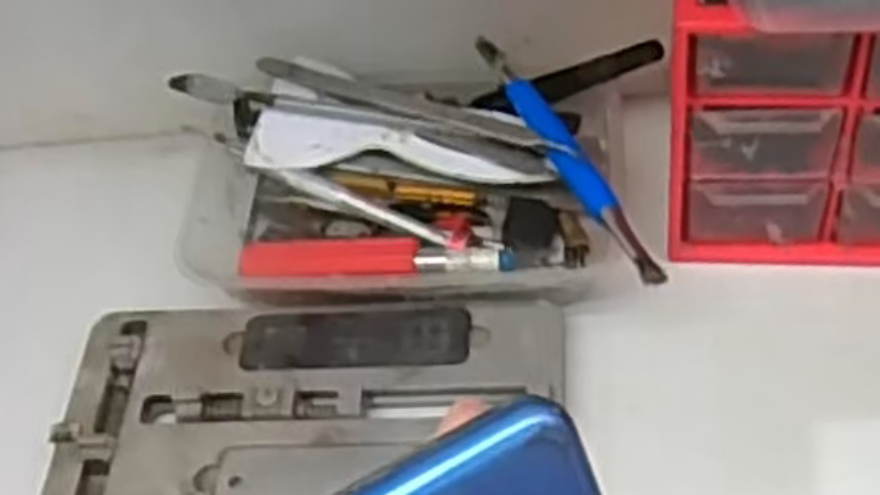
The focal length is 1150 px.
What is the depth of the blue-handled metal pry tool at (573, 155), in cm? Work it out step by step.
Edges: (479, 37), (660, 285)
Real size across the view ≈ 11.7 cm
Apparent size = √((660 - 479)² + (285 - 37)²) = 307 px
Distance from the camera = focal length · real size / apparent size = 1150 · 11.7 / 307 = 43.8 cm
